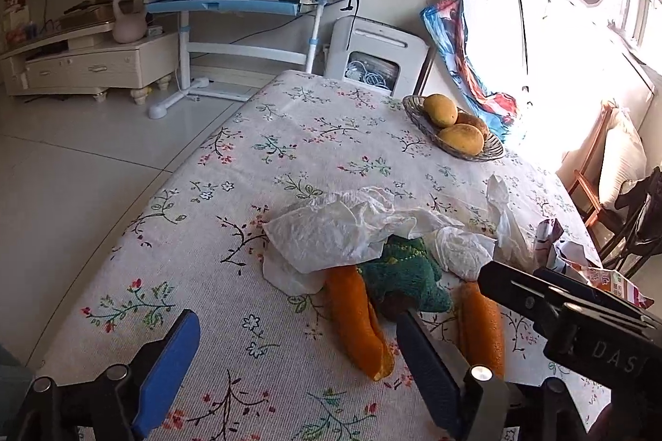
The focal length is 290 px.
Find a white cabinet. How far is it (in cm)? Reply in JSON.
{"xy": [99, 65], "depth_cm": 96.2}
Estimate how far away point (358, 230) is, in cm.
14.5
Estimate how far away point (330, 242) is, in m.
0.146
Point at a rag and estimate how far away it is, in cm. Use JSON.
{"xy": [407, 274], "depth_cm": 14.4}
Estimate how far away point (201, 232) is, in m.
0.171
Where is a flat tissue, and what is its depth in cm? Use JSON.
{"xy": [331, 231], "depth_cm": 14.7}
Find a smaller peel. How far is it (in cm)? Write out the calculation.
Location: (355, 321)
Edges: (335, 331), (376, 316)
Apparent size = √((376 − 335)² + (331 − 316)²) = 44 px
Physical size ≈ 2.1 cm
Distance from the camera = focal length × physical size ÷ apparent size = 290 × 2.1 ÷ 44 = 13.8 cm
